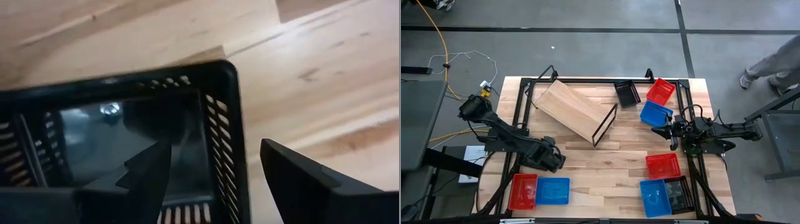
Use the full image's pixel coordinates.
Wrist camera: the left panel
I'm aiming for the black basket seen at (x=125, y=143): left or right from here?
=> Left for the black basket seen at (x=125, y=143).
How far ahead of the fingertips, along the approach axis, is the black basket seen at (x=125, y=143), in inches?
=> Something like 2.0 in.
